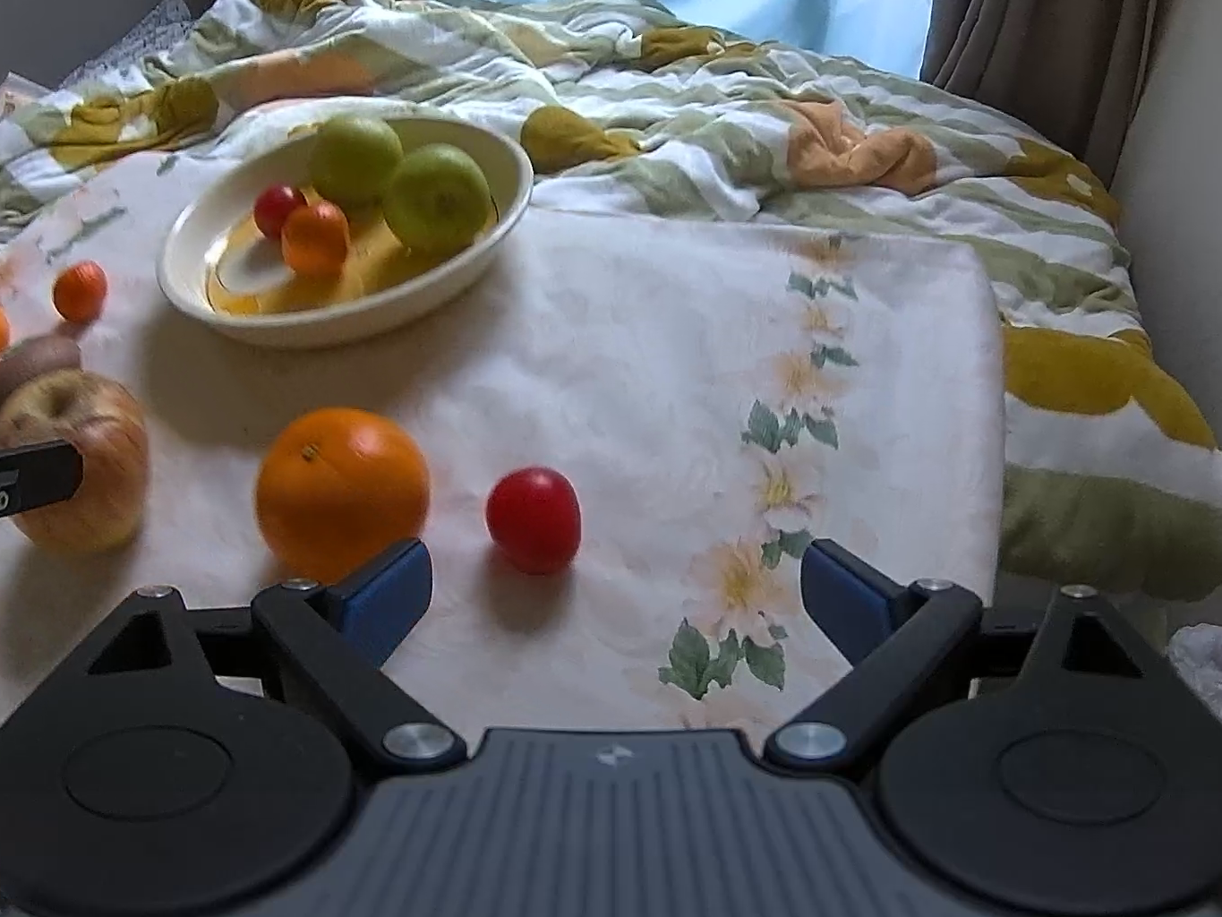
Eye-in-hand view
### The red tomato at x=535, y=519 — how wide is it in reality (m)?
Probably around 0.029 m.

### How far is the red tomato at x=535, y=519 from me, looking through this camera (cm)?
It's 19.7 cm away.

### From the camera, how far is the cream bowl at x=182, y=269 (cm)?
Somewhere near 28.3 cm.

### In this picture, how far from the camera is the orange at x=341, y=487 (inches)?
I'd say 7.0 in.

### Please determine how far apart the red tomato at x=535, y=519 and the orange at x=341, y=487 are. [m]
Approximately 0.058 m.

